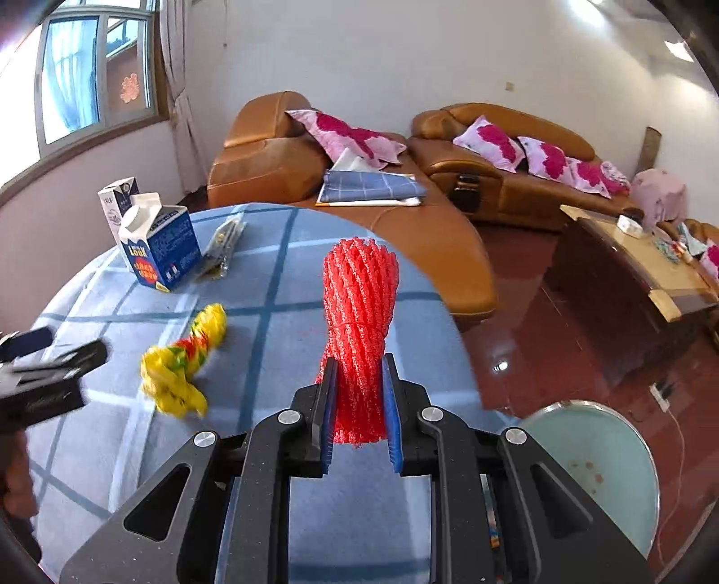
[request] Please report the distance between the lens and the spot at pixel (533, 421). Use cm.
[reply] 16.5 centimeters
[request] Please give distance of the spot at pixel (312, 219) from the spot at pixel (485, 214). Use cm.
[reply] 160.9 centimeters
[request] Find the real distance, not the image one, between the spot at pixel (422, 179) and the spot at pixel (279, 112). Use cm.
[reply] 78.6 centimeters
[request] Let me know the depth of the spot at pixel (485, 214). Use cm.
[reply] 162.8 centimeters
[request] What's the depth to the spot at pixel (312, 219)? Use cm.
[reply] 37.0 centimeters
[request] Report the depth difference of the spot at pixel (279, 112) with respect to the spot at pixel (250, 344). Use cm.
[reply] 85.9 centimeters
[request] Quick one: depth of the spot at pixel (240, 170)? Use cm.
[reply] 94.3 centimeters
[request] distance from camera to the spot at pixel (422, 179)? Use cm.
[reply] 129.1 centimeters
